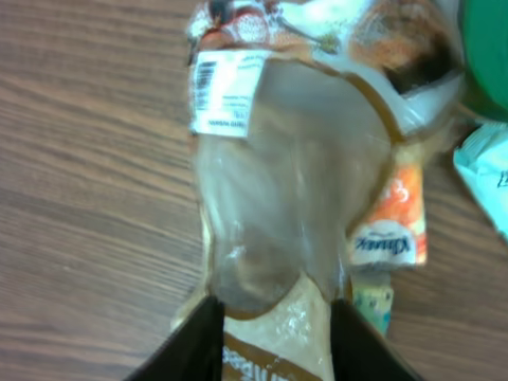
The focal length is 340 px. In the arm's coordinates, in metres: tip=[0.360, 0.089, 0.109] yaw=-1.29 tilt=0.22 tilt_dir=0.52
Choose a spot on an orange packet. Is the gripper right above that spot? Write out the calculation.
Orange packet: at (388, 242)
Going straight down, the gripper lands at: (297, 206)
Offset right in the image ≈ 0.050 m
Offset up in the image ≈ -0.012 m
Image right, in the arm's axes = (cos(yaw), sin(yaw)) = (cos(-1.29), sin(-1.29)) = (0.277, -0.961)
Image up, in the arm's axes = (-sin(yaw), cos(yaw)) = (0.961, 0.277)
Move = offset right * image right + offset up * image up = 0.050 * (0.277, -0.961) + (-0.012) * (0.961, 0.277) = (0.002, -0.051) m
Target = tip + move = (0.360, 0.089) + (0.002, -0.051) = (0.362, 0.038) m
Distance to move = sqrt(0.002^2 + (-0.051)^2) = 0.051 m
Lined up (within 0.02 m)? 0.051 >= 0.02, so no
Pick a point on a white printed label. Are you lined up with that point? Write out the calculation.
White printed label: at (229, 69)
Going straight down, the gripper lands at: (297, 206)
Offset right in the image ≈ -0.023 m
Offset up in the image ≈ 0.070 m
Image right, in the arm's axes = (cos(yaw), sin(yaw)) = (cos(-1.29), sin(-1.29)) = (0.277, -0.961)
Image up, in the arm's axes = (-sin(yaw), cos(yaw)) = (0.961, 0.277)
Move = offset right * image right + offset up * image up = -0.023 * (0.277, -0.961) + 0.070 * (0.961, 0.277) = (0.061, 0.041) m
Target = tip + move = (0.360, 0.089) + (0.061, 0.041) = (0.421, 0.130) m
Distance to move = sqrt(0.061^2 + 0.041^2) = 0.073 m
Lined up (within 0.02 m)? 0.073 >= 0.02, so no
